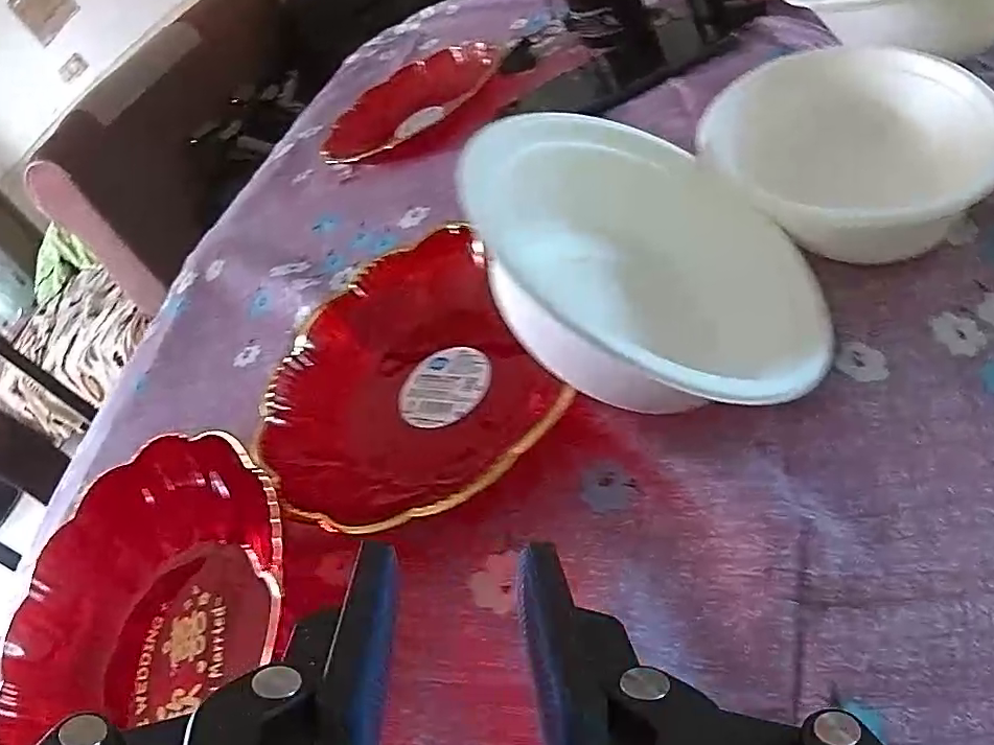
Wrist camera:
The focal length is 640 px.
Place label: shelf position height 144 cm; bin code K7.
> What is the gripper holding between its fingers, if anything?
Nothing; it's empty
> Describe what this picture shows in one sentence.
A gripper with two dark fingers is over a purple flowered cloth holding shiny red dishes with gold rims and several white bowls, one of them tilted.
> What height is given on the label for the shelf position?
144 cm
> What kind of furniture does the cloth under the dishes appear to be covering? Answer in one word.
Table
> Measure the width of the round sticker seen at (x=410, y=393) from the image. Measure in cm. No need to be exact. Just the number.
5
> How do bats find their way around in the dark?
Many bats make high-pitched sounds and listen for the echoes.
